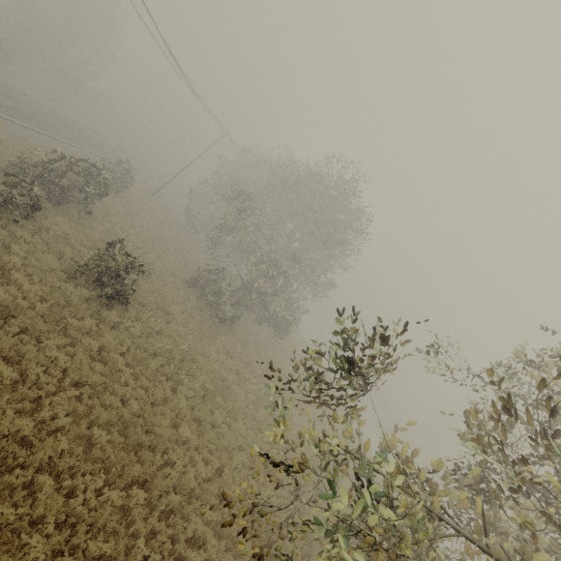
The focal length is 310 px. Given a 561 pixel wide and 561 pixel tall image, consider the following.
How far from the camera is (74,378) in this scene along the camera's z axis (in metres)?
9.57

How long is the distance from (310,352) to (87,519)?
6707mm

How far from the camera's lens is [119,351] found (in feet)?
39.5

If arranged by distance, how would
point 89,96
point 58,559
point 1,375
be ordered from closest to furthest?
point 58,559 → point 1,375 → point 89,96

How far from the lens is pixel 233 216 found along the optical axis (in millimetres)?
23563

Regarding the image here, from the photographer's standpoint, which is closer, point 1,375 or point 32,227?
point 1,375

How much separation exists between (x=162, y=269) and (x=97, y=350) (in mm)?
11412

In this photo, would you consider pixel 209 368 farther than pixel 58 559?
Yes

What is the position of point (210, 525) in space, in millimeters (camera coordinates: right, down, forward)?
(-2243, 7832, 9534)

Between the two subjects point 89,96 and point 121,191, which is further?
point 89,96

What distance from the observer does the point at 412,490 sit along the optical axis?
4.31 metres

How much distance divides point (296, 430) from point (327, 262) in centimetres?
1314

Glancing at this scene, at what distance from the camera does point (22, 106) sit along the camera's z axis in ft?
82.0

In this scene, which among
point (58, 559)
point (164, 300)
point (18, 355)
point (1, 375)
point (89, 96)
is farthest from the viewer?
point (89, 96)

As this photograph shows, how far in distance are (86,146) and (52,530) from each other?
114 feet

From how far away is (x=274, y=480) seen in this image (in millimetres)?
3347

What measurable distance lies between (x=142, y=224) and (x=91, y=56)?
1124 inches

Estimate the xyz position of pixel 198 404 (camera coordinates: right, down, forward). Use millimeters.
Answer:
(-3595, 5469, 13306)
